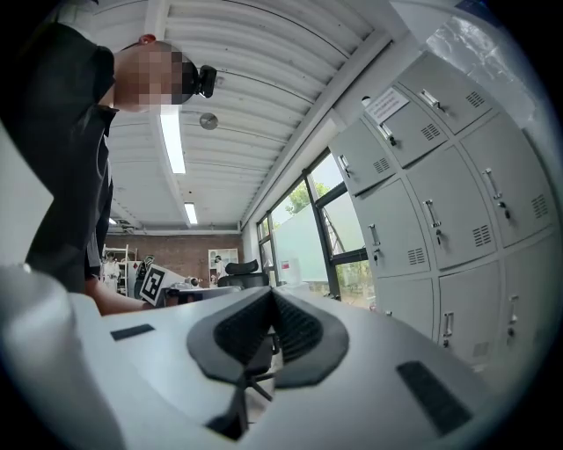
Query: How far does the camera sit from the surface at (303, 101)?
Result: The depth is 1.32 m.
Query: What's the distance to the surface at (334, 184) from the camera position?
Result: 1.71 m, roughly.
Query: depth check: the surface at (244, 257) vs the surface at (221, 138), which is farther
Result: Probably the surface at (244, 257).
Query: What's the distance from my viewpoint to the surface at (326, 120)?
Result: 1.34 m.
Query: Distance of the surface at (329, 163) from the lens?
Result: It's 1.78 m away.
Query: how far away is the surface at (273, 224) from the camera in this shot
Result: The surface at (273, 224) sits about 3.50 m away.
